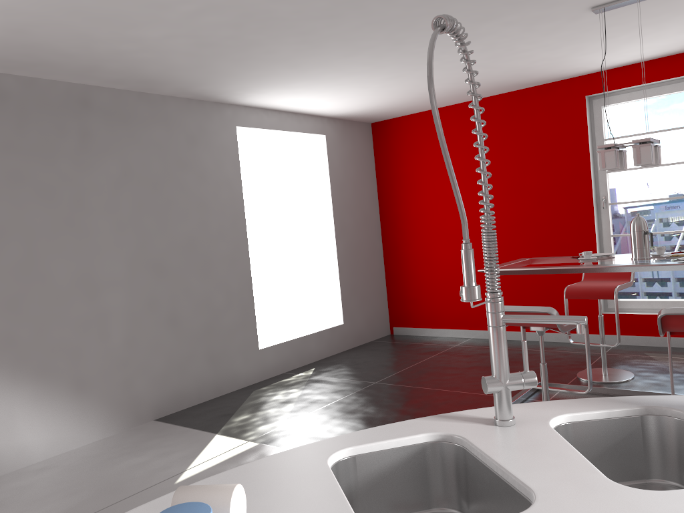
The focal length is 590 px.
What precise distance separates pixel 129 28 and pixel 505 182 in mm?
4148

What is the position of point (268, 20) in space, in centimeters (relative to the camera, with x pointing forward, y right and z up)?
(341, -43, 136)

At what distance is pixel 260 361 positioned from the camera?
5.60 m

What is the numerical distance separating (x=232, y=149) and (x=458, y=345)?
311 cm

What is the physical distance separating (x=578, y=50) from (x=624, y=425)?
409 centimetres

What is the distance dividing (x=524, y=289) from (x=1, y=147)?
4884 millimetres

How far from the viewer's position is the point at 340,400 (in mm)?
4733

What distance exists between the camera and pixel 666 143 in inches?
212

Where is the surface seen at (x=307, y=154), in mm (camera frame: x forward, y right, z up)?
(6700, -389, 1152)

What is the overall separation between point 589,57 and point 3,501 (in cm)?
531

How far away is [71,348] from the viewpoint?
4191 millimetres

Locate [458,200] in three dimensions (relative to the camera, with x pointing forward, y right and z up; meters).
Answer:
(1.26, 0.25, 0.12)

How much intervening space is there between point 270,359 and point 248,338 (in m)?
0.36

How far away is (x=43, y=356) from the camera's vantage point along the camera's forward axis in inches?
159

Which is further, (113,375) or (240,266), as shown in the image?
(240,266)

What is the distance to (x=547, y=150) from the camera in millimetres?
5935

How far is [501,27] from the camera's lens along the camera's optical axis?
3.95 meters

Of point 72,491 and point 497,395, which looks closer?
point 497,395

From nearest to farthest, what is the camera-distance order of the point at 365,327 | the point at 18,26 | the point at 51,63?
the point at 18,26
the point at 51,63
the point at 365,327

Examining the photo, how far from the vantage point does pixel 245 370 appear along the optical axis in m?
5.45

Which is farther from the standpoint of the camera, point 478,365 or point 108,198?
point 478,365

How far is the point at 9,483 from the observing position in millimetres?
3653

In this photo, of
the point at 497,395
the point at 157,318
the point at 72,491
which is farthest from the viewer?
the point at 157,318
